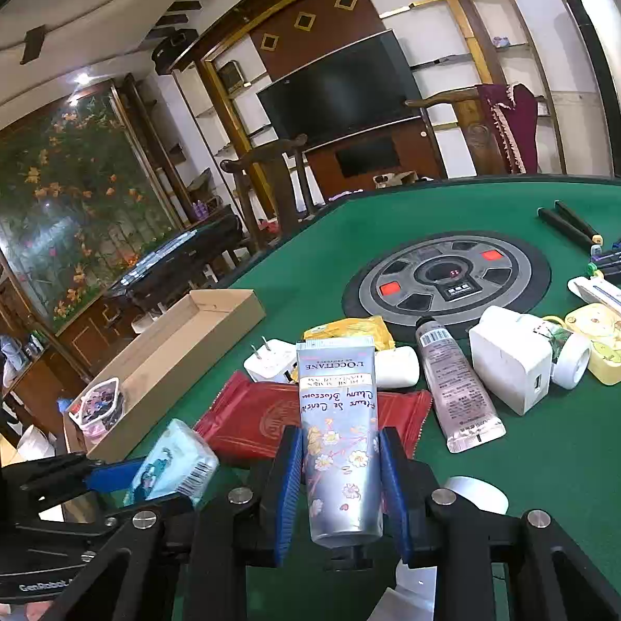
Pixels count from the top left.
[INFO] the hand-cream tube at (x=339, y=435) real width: 26 millimeters
